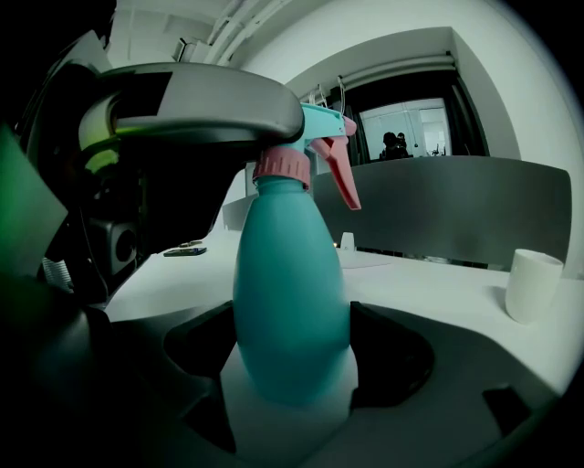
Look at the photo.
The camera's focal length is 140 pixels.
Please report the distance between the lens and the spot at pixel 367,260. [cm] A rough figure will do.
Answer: 32 centimeters
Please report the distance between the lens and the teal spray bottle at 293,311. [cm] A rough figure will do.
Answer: 6 centimeters
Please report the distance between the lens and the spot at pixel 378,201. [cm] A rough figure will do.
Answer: 32 centimeters
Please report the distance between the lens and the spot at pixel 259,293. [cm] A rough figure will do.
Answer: 6 centimeters
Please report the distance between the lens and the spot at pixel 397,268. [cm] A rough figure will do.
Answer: 25 centimeters
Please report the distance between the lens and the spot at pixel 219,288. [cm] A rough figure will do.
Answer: 22 centimeters
